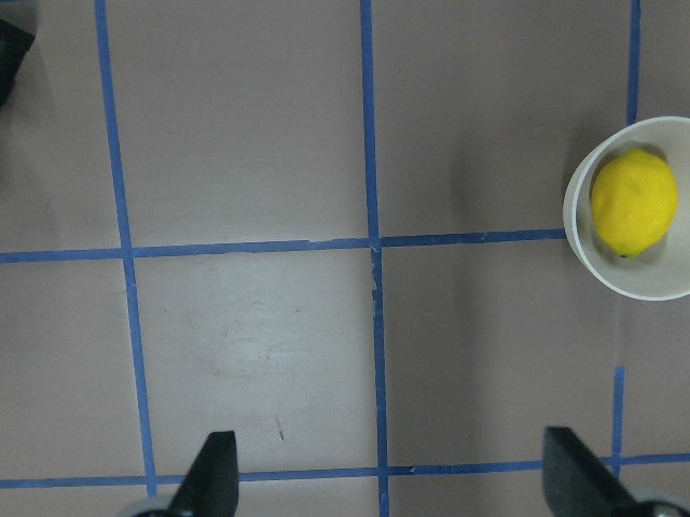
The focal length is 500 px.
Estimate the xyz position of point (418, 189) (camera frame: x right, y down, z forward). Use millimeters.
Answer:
(67, -68, 474)

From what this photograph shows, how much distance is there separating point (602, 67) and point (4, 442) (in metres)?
0.69

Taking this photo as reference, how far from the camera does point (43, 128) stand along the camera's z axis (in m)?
0.47

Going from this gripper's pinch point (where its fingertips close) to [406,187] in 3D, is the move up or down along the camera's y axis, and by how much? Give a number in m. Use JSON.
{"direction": "up", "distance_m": 0.126}

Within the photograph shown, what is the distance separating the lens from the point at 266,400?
0.51 meters

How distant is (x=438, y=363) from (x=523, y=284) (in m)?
0.11

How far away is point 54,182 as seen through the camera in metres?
0.47

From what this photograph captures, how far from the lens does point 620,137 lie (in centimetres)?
42.2

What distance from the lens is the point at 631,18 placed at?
1.479 ft

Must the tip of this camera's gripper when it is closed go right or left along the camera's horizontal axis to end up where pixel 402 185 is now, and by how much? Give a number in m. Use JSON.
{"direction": "right", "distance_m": 0.039}

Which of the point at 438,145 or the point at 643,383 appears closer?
the point at 438,145

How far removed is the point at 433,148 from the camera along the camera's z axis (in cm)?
46.8

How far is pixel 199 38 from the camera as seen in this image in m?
0.45

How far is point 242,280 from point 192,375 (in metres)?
0.11

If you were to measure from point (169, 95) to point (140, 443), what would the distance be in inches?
13.70

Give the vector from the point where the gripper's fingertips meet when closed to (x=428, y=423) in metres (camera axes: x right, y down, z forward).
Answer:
(0.070, 0.109, 0.349)

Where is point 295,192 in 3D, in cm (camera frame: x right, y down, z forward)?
(-4.9, -6.5, 47.5)

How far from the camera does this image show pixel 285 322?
494 millimetres

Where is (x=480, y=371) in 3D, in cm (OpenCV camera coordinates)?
(13.3, 11.1, 50.1)

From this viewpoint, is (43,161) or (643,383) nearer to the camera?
(43,161)

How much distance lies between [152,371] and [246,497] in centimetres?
16.5

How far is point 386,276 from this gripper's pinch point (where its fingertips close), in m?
0.33

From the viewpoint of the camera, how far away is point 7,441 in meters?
0.51

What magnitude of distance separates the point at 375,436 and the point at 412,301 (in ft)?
0.48
